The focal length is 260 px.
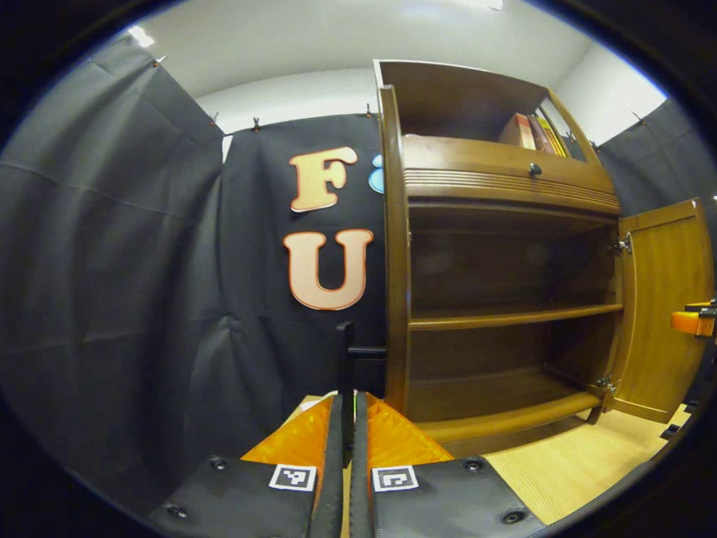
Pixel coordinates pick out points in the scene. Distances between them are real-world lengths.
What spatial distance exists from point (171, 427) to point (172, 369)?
0.232 m

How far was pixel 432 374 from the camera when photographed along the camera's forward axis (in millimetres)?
761

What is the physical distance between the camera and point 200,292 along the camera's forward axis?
76.5 centimetres

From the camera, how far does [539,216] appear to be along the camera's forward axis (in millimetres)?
430

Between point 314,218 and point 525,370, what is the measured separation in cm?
102.8

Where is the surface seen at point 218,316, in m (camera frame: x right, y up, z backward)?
(-0.505, -0.191, -0.817)

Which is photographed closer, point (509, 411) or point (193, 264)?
point (509, 411)

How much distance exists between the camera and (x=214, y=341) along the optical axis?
77.0 centimetres

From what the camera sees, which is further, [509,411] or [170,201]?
[170,201]

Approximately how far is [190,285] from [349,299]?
1.885ft

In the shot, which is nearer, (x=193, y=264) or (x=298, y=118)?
(x=193, y=264)

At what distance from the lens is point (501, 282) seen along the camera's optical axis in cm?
72.3

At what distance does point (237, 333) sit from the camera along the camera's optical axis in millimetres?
860

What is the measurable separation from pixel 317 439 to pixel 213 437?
0.962m

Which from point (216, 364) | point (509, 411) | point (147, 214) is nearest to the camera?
point (509, 411)

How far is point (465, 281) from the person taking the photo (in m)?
0.731

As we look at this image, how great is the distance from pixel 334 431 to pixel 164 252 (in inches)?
32.06

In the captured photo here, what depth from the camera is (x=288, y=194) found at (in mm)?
994

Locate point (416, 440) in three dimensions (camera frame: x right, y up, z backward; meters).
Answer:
(0.024, -0.076, -0.078)

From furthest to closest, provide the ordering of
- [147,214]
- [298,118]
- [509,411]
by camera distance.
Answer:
[298,118] → [147,214] → [509,411]

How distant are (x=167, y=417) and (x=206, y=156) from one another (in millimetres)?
1123

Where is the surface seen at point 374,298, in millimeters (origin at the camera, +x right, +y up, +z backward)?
(59, -123, -932)

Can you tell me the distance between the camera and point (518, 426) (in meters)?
0.402
